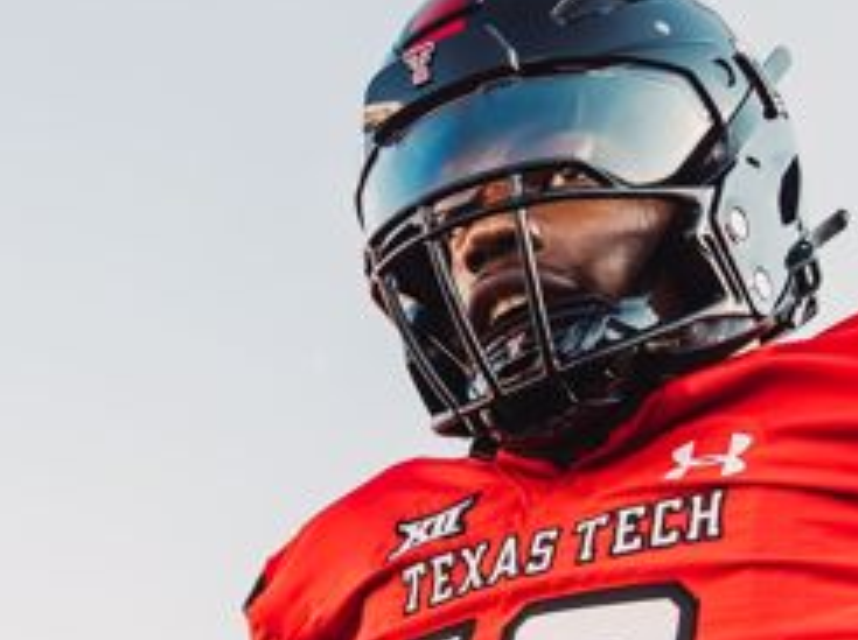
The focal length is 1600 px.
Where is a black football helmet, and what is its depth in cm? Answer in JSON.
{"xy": [576, 134], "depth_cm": 97.9}
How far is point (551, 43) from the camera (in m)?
1.040
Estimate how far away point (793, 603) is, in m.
0.770
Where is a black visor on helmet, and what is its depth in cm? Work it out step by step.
Position in the image: (537, 134)
Opposite edges: (365, 169), (705, 106)
Span in the image = √((705 − 365)² + (169 − 106)²) = 346 px
Physical span ≈ 21.7 cm
Distance from the camera = focal length × physical span ÷ span in the image = 1600 × 21.7 ÷ 346 = 100.3 cm
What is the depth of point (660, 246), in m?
0.995
